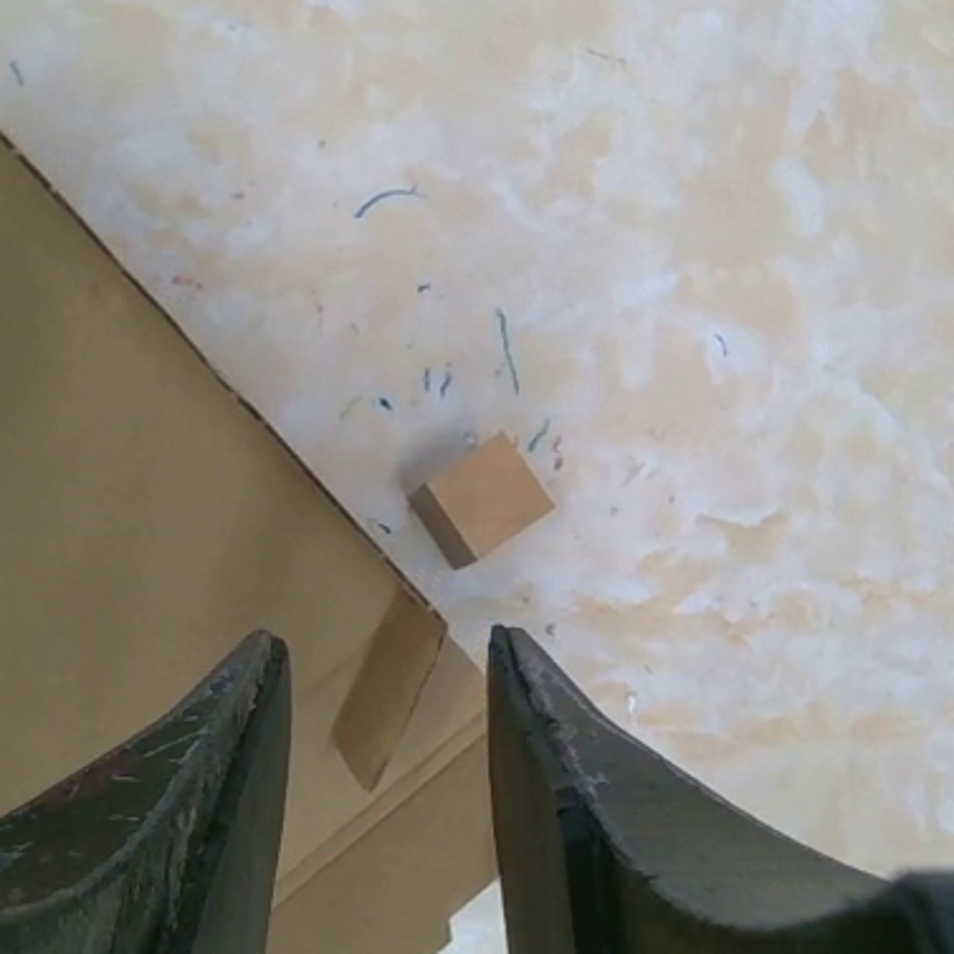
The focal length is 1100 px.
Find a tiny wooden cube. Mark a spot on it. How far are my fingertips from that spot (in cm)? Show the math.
Where the fingertips would meet: pixel (389, 652), depth ≈ 14.9 cm
Tiny wooden cube: pixel (482, 499), depth ≈ 27.5 cm
Forward = object depth − fingertip depth = 27.5 − 14.9 = 12.6 cm
Right of the fingertips ≈ 2.0 cm
Down from the fingertips ≈ -2.1 cm
Total distance = √(forward² + right² + down²) = √(12.6² + 2.0² + (-2.1)²) = 12.9 cm
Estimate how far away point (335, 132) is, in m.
0.31
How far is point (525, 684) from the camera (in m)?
0.12
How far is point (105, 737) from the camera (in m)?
0.25
